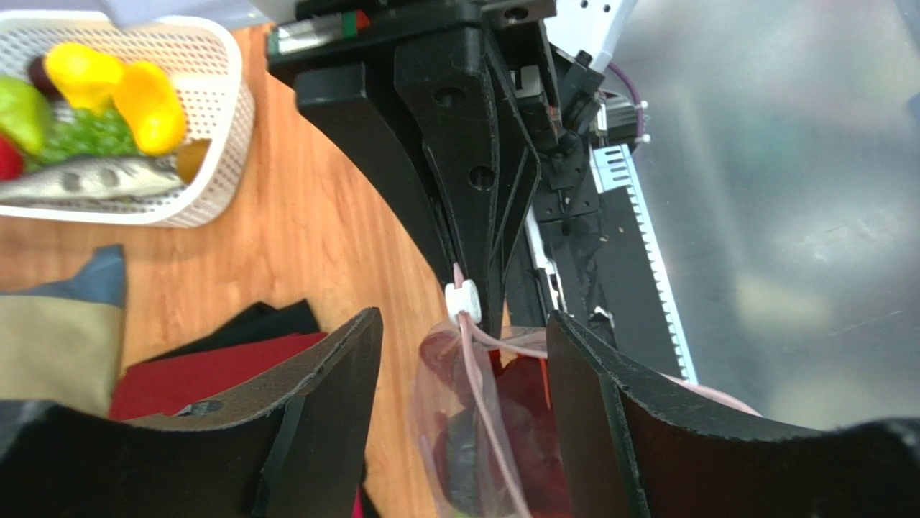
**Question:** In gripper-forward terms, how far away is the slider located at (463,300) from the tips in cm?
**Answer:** In the pointing direction, the distance still to close between the jaws and the slider located at (463,300) is 1.7 cm.

